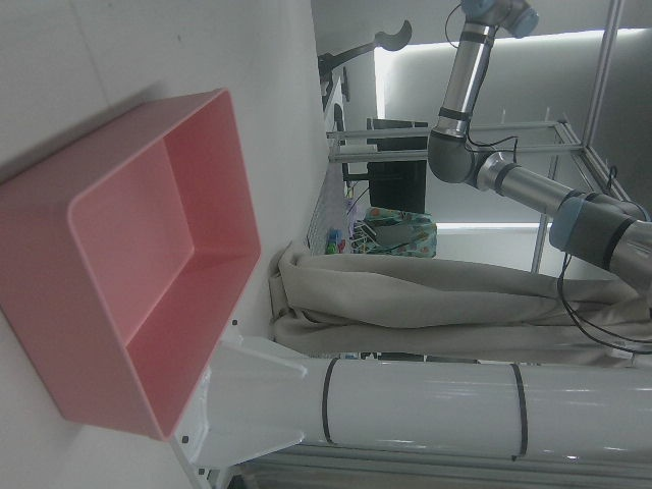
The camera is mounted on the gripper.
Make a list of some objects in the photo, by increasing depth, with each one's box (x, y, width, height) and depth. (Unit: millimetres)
- pink plastic box: [0, 90, 260, 349]; 529 mm
- beige cloth: [270, 244, 382, 122]; 1004 mm

